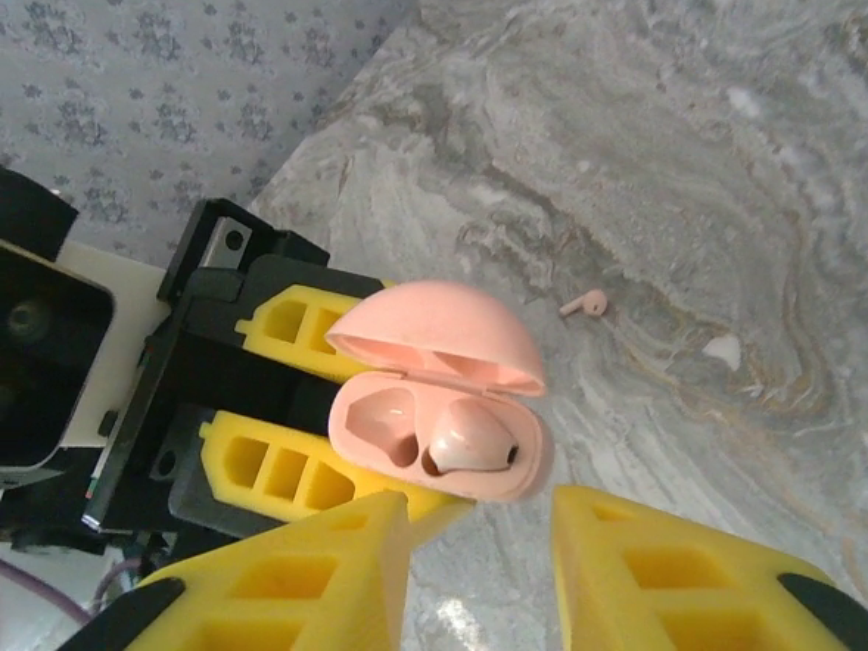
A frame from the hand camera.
Would you be wrong to say the loose earbud at (585,302) is in neither the centre nor the right of the picture? yes
Hit the loose earbud at (585,302) from its left side, as seen in the image: would it move toward the picture's middle? no
